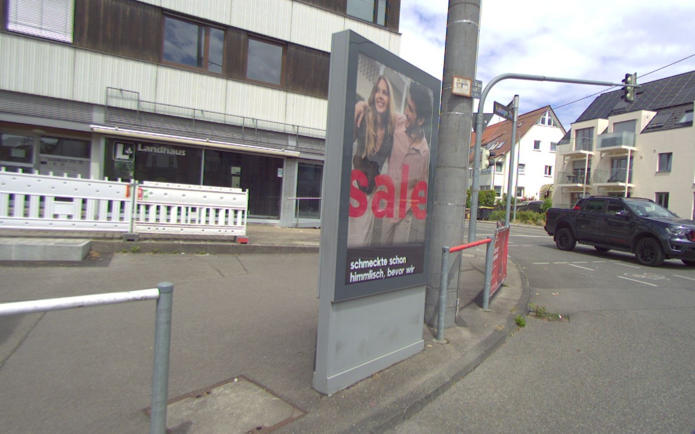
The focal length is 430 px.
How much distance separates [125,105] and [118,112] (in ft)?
0.96

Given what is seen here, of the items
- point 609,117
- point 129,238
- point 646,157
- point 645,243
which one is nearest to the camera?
point 129,238

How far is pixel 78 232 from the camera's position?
8.91 m

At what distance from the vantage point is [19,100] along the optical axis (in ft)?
37.8

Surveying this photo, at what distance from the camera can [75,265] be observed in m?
6.73

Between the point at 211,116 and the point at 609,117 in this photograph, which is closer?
the point at 211,116

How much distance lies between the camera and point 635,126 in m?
32.3

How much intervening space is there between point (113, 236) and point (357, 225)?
685 cm

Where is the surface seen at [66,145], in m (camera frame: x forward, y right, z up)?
(19.61, -12.44, 3.08)

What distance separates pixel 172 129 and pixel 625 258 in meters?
13.7

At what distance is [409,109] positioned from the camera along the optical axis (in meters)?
3.78

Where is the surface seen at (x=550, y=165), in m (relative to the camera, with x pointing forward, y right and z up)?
(52.53, 25.42, 6.18)

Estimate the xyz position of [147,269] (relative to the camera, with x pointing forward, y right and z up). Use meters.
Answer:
(6.84, -3.12, -0.78)

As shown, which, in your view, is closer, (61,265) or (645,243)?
(61,265)

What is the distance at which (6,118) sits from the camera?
11.2 metres

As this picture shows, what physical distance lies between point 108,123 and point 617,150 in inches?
1366

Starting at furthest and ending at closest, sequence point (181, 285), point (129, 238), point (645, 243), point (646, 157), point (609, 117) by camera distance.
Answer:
point (609, 117) > point (646, 157) > point (645, 243) > point (129, 238) > point (181, 285)

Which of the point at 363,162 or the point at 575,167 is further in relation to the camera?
the point at 575,167

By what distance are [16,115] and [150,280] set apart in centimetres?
827

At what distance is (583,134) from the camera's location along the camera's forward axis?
35.1 m

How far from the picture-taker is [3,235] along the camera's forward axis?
298 inches

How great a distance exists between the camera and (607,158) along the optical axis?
34.4m

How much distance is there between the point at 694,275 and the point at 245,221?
10070 millimetres
